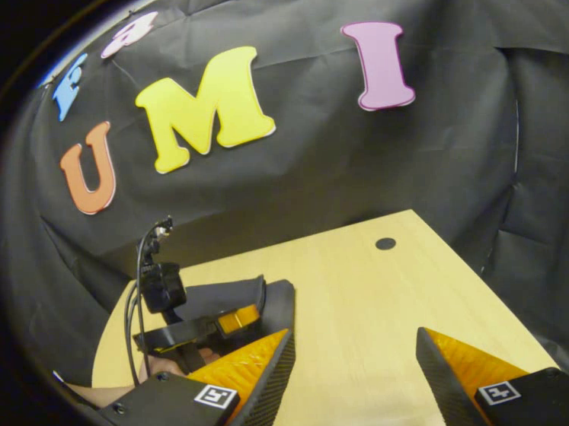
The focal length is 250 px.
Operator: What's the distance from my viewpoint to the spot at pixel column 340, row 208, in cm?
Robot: Maybe 70.6 cm.
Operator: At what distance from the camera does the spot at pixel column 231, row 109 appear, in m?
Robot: Depth: 0.565 m.
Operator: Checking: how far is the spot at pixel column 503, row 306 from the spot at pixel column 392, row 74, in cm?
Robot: 67.3 cm or so.
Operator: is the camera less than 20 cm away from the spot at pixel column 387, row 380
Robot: no
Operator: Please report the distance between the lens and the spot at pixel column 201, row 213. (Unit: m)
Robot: The depth is 0.692 m.
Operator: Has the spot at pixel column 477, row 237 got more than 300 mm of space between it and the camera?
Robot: yes
